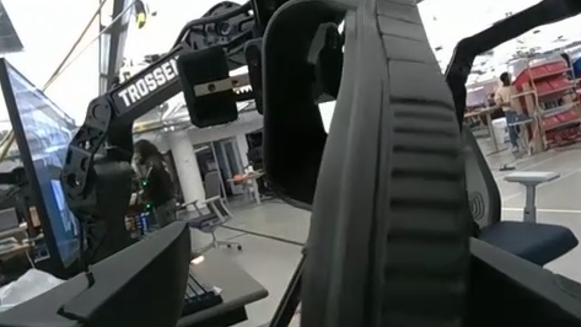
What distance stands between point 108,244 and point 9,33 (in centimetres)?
352.0

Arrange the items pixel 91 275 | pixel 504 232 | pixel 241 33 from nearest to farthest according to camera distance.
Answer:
pixel 91 275 → pixel 241 33 → pixel 504 232

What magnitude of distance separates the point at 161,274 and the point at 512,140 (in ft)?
18.91

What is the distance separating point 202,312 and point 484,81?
5196mm

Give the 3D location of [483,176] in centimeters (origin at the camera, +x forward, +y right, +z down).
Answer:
(210.7, 99.9, 6.8)

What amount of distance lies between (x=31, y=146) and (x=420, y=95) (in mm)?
819

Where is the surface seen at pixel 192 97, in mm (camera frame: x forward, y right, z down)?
(319, -80, -53)

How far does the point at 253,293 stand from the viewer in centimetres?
88.5

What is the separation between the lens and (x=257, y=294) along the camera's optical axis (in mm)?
885

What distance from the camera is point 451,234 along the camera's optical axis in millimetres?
72

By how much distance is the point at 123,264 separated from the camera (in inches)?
2.98

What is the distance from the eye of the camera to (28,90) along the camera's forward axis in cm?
82.5

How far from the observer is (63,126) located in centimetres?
104.4

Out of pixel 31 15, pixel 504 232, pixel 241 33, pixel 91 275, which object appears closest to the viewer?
pixel 91 275

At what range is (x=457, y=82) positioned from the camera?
2.134ft

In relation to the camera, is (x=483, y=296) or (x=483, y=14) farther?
(x=483, y=14)

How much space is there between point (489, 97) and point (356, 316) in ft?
18.65

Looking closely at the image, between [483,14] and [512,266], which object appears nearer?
[512,266]

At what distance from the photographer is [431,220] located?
0.07m

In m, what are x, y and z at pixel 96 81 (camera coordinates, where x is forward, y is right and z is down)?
(3.569, -1.782, -0.749)

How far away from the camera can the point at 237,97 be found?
33.0 cm

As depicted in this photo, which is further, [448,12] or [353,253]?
[448,12]
